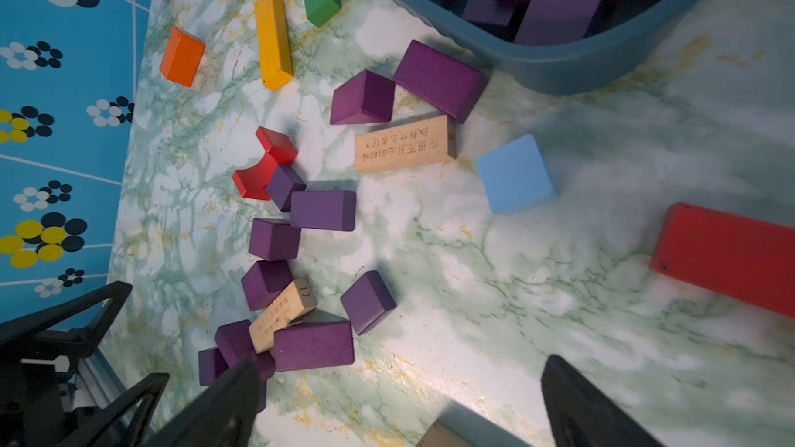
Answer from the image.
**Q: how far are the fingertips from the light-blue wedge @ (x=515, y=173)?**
roughly 10.0cm

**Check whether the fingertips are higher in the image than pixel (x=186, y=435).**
Yes.

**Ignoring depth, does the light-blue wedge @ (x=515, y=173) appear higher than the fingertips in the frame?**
Yes.

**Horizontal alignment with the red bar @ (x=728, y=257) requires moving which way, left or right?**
Right, as far as I can tell.

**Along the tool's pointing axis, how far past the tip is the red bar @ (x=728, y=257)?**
3.2cm from the fingertips.

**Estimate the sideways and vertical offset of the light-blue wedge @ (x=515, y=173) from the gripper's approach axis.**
It's 5.8cm to the right and 3.7cm up.

